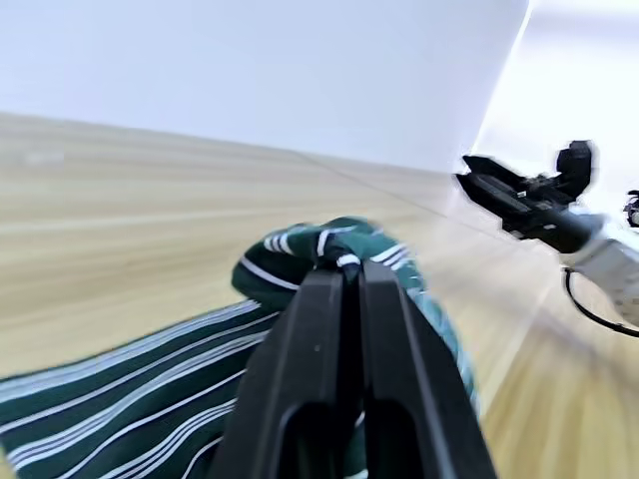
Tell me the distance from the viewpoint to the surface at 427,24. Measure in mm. 898 mm
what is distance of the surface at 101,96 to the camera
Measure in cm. 53.9 cm
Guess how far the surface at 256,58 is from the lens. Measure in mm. 666 mm
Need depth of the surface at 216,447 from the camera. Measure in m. 0.157 m
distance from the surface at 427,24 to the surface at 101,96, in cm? 88.4 cm
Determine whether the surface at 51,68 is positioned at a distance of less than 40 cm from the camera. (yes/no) No
